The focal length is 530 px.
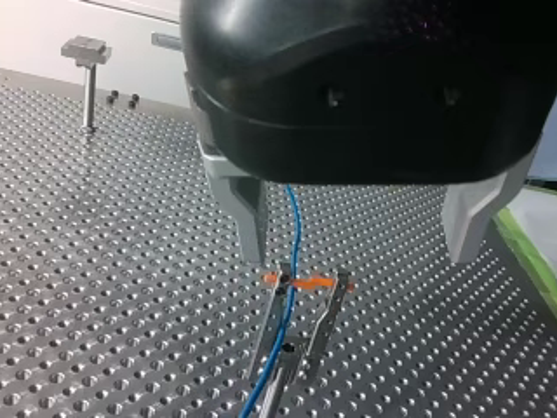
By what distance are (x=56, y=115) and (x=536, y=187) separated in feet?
2.539

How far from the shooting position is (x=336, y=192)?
691 millimetres

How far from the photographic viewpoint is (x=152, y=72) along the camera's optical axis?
1246mm

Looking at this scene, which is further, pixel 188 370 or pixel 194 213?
pixel 194 213

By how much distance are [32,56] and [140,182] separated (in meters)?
0.803

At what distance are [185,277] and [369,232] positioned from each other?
9.54 inches

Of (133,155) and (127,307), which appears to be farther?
(133,155)

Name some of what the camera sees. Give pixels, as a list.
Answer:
- cable (296, 230)
- clip (307, 283)

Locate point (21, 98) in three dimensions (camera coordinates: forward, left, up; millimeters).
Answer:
(723, 333, 143)

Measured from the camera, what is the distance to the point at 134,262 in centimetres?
47.2

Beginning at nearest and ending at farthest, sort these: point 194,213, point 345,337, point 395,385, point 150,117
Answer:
point 395,385 → point 345,337 → point 194,213 → point 150,117

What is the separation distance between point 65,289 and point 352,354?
0.232 metres

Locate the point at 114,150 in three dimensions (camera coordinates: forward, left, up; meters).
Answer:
(0.651, 0.195, 0.069)

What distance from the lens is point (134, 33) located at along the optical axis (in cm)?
121.0

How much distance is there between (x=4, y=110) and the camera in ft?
2.229

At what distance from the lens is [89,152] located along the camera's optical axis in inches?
24.96

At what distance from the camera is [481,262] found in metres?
0.613

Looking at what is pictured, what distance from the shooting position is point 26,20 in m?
1.195
